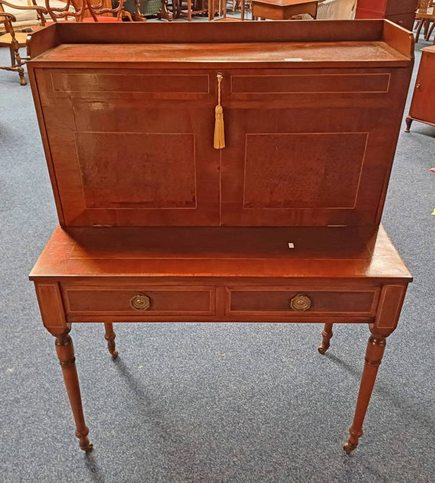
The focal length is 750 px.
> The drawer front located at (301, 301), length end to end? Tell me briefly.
around 1.1 feet
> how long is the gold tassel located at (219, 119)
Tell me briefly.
Probably 0.6 feet.
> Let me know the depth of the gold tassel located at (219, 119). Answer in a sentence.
I'd estimate 5.4 feet.
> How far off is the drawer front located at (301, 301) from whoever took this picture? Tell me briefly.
5.5 feet from the camera.
